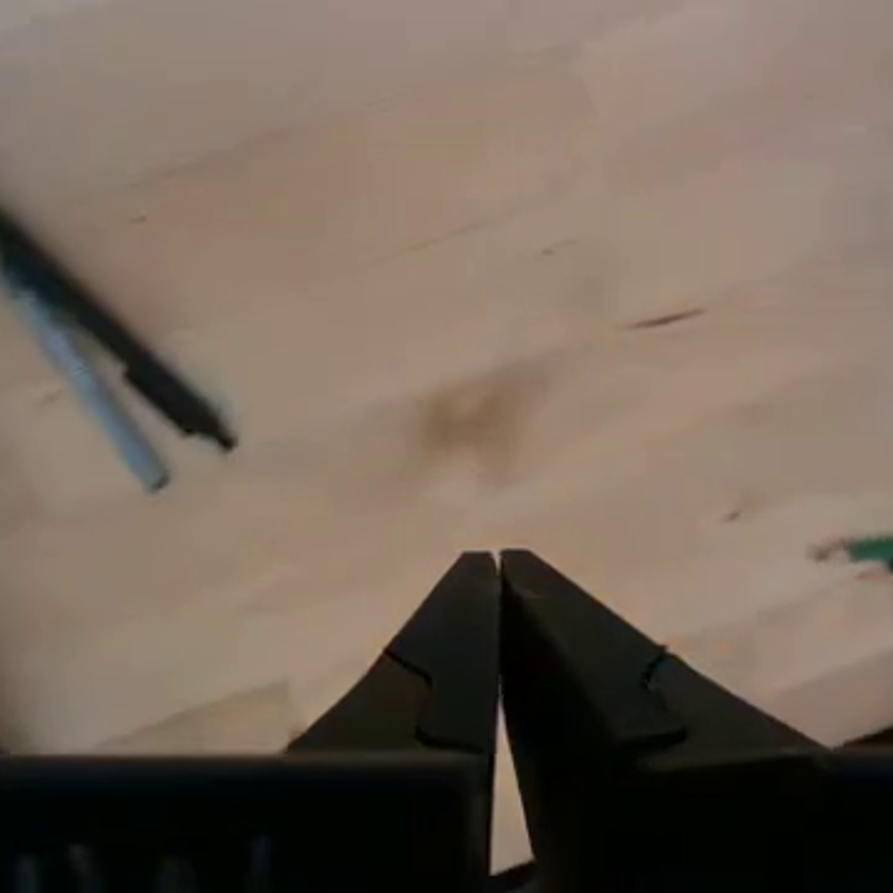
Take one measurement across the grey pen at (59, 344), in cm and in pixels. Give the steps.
True span ≈ 8.5 cm
Endpoints: (2, 264), (160, 487)
Apparent span = √((160 - 2)² + (487 - 264)²) = 273 px
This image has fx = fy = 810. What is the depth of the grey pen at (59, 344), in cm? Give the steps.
Depth = focal length × true span / apparent span = 810 × 8.5 / 273 = 25.2 cm
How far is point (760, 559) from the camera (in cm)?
33.2
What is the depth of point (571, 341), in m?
0.284
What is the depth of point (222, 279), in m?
0.257
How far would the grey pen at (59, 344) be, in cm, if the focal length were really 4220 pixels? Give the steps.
Depth = focal length × true span / apparent span = 4220 × 8.5 / 273 = 131.4 cm
